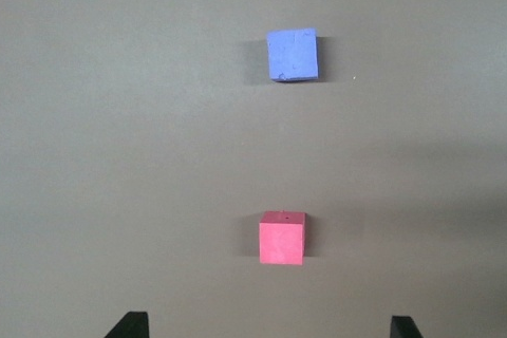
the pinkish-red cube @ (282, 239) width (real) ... 0.064 m
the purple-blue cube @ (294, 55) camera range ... 0.509 m
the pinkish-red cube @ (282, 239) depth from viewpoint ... 0.561 m
